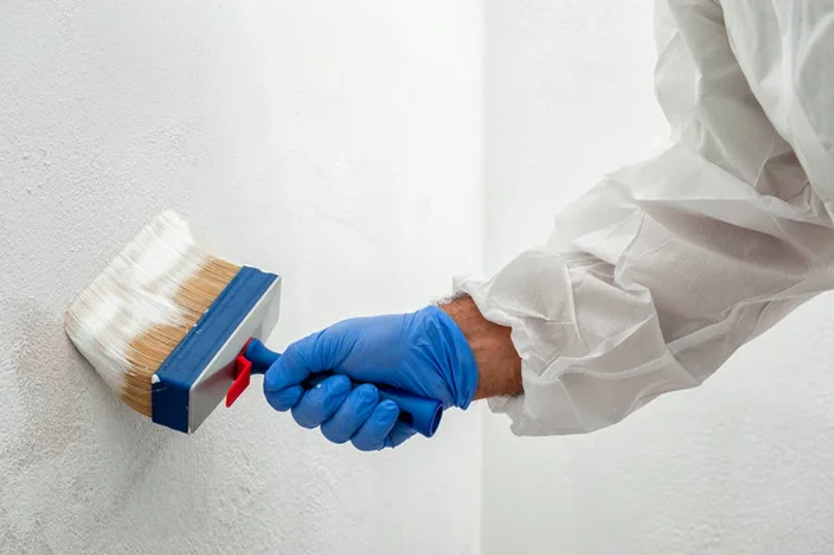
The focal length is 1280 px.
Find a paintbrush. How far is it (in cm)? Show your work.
Position in the image: (189, 331)
Edge pixels: (81, 292), (439, 417)
Apparent span = √((439 - 81)² + (417 - 292)²) = 379 px
Real span ≈ 23.6 cm
Depth = focal length · real span / apparent span = 1280 · 23.6 / 379 = 79.7 cm
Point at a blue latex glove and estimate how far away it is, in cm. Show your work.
Position in the image: (373, 362)
Edge pixels: (267, 398), (470, 351)
Apparent span = √((470 - 267)² + (398 - 351)²) = 208 px
Real span ≈ 13.7 cm
Depth = focal length · real span / apparent span = 1280 · 13.7 / 208 = 84.3 cm
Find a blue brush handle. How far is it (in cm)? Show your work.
Position in the image: (403, 401)
Edge pixels: (245, 352), (439, 419)
Apparent span = √((439 - 245)² + (419 - 352)²) = 205 px
Real span ≈ 13.2 cm
Depth = focal length · real span / apparent span = 1280 · 13.2 / 205 = 82.4 cm
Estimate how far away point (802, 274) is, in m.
0.83
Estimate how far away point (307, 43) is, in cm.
98.5
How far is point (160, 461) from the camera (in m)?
0.82
